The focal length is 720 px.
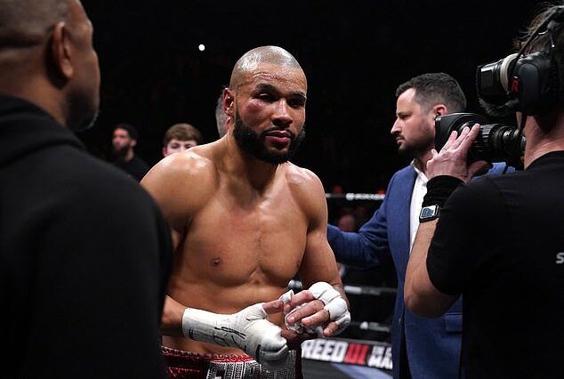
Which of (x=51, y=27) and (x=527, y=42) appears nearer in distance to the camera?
(x=51, y=27)

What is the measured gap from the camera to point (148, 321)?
624 mm

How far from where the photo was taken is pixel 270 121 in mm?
1621

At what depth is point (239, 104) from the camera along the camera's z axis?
167 centimetres

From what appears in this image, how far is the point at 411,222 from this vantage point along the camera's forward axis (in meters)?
2.24

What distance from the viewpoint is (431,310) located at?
44.2 inches

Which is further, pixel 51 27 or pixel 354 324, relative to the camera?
pixel 354 324

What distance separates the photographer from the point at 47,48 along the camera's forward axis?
27.0 inches

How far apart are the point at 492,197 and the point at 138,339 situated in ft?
1.92

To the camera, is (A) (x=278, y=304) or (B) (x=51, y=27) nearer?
(B) (x=51, y=27)

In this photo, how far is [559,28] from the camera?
3.51 ft

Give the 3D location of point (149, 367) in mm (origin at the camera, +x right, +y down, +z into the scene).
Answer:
(-115, 154, 623)

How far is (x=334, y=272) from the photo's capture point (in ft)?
5.69

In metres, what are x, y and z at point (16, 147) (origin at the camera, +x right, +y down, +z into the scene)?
(-0.22, -0.04, 0.61)

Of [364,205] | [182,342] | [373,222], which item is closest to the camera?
[182,342]

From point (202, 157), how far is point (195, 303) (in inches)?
13.3

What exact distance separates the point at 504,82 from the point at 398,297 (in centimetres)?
125

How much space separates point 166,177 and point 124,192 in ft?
3.07

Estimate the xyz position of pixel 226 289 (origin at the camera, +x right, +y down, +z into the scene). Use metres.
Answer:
(-0.12, 0.22, 1.57)

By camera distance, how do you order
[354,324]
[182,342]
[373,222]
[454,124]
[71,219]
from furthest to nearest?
[354,324], [373,222], [182,342], [454,124], [71,219]

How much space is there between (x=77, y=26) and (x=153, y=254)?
0.25m

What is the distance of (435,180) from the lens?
122 cm

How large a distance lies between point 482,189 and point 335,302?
541 mm
